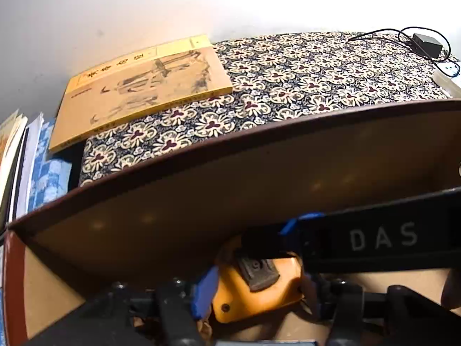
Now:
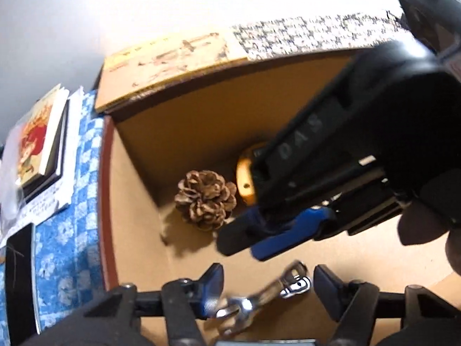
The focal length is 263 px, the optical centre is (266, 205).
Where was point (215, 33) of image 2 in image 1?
[195, 52]
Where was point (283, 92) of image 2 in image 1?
[281, 174]
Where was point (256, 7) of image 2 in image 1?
[247, 20]
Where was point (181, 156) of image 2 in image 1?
[134, 259]
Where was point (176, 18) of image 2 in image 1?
[151, 32]
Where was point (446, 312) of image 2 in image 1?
on the gripper
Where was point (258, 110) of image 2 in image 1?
[242, 200]
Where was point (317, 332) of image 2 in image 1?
out of view
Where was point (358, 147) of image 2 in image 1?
moved
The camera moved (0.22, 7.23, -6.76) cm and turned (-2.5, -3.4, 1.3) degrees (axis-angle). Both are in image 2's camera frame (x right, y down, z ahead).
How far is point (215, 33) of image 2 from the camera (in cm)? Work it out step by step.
Match in image 1: (195, 52)
Lens distortion: too large to triangulate
Estimated depth ≈ 39.6 cm
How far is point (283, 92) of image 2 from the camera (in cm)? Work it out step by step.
Match in image 1: (281, 174)
Lens distortion: too large to triangulate
Estimated depth ≈ 20.7 cm
